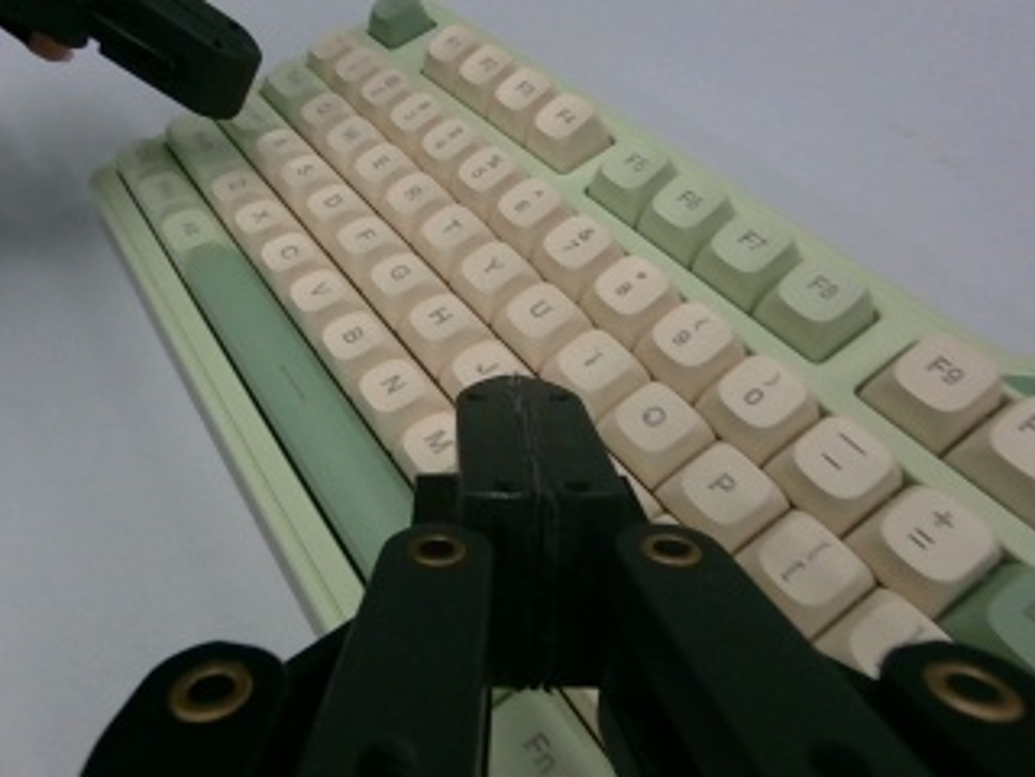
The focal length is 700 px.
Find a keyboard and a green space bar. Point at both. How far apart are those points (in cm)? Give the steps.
Keyboard: pixel (425, 231), depth ≈ 18.5 cm
Green space bar: pixel (350, 474), depth ≈ 14.8 cm
Difference in the image plane ≈ 6.1 cm
Depth difference = 18.5 - 14.8 = 3.7 cm
Distance = √(difference in the image plane² + depth difference²) = √(6.1² + 3.7²) = 7.1 cm
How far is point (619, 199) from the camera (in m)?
0.177
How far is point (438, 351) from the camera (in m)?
0.162
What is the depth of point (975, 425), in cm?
12.8
